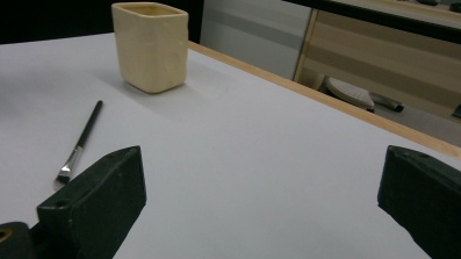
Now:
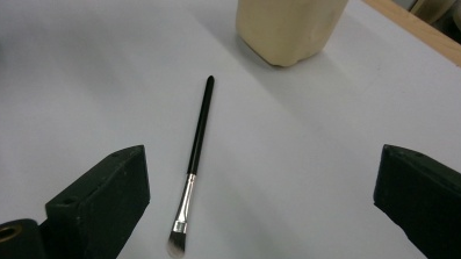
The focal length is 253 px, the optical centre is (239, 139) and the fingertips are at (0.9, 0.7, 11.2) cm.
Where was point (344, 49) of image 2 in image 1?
[202, 82]
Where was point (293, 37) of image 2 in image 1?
[153, 69]
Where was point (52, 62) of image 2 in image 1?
out of view
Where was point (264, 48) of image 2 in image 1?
[139, 81]
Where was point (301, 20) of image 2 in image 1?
[154, 57]
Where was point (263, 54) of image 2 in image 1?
[140, 86]
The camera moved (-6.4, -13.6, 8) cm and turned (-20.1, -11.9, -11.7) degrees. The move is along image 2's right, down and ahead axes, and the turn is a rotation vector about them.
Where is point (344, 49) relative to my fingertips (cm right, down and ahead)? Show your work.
In image 1: (202, 82)
Lens distortion: small
With the camera's turn undone = (202, 82) rotated by (20.1, 11.9, 11.7) degrees = (278, -25)
Shift in y = -25 - 49 = -74 px
Pixels from centre = -25 - 139 = -164 px
Depth = (focal length · move down - pixels from centre · move ahead) / shift = (253 · (-13.6) - (-164) · 8) / (-74) = (-3440.8 - (-1312)) / (-74) = -2128.8 / (-74) = 28.8 cm
Right of the camera = (x - centre x) · depth / focal length = (344 - 239) · 28.8 / 253 = 12.0 cm
Down from the camera = (y - centre y) · depth / focal length = (49 - 139) · 28.8 / 253 = -10.2 cm
From the fingertips = (right, down, depth) - fingertips = (12.0, -10.2, 28.8) - (0.9, 0.7, 11.2) = (11.1, -10.9, 17.6) cm
If I closed now, would that point be between the fingertips? no
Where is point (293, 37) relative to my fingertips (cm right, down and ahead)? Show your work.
In image 1: (153, 69)
Lens distortion: small
With the camera's turn undone = (153, 69) rotated by (20.1, 11.9, 11.7) degrees = (226, -49)
Shift in y = -49 - 37 = -86 px
Pixels from centre = -49 - 139 = -188 px
Depth = (focal length · move down - pixels from centre · move ahead) / shift = (253 · (-13.6) - (-188) · 8) / (-86) = (-3440.8 - (-1504)) / (-86) = -1936.8 / (-86) = 22.5 cm
Right of the camera = (x - centre x) · depth / focal length = (293 - 239) · 22.5 / 253 = 4.8 cm
Down from the camera = (y - centre y) · depth / focal length = (37 - 139) · 22.5 / 253 = -9.1 cm
From the fingertips = (right, down, depth) - fingertips = (4.8, -9.1, 22.5) - (0.9, 0.7, 11.2) = (3.9, -9.8, 11.3) cm
If I closed now, would that point be between the fingertips? no
